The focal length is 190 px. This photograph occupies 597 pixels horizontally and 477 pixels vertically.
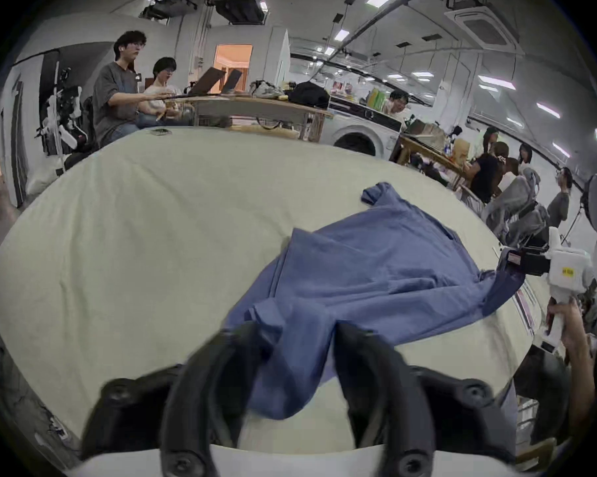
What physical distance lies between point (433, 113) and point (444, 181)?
3.35 metres

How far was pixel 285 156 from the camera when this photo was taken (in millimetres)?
588

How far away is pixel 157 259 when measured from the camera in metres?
0.20

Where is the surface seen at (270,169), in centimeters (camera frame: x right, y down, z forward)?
(-7.1, -18.0, 46.5)

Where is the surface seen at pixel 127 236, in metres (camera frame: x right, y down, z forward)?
(-0.254, -0.004, 0.204)

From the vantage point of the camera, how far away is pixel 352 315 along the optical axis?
16.0 cm

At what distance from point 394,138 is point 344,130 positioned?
15.61 inches

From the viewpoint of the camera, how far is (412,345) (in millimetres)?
164

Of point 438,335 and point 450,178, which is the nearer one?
point 438,335

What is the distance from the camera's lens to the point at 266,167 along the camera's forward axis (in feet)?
1.56

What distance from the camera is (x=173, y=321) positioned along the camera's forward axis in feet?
0.50

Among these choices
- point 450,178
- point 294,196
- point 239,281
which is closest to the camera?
point 239,281

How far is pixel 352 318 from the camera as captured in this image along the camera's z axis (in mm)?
160

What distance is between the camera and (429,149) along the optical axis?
1.20 m

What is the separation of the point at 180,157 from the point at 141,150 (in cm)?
20.7

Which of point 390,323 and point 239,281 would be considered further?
point 239,281

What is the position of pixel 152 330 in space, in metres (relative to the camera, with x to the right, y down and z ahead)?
(-0.147, 0.093, 0.137)

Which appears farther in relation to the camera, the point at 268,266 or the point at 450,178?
the point at 450,178

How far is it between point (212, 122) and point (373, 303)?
1.57m

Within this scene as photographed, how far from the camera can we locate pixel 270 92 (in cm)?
99.3

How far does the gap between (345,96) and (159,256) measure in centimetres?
151.8

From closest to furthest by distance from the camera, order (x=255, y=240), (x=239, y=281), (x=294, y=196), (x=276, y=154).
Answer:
1. (x=239, y=281)
2. (x=255, y=240)
3. (x=294, y=196)
4. (x=276, y=154)

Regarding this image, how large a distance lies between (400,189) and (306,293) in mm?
591
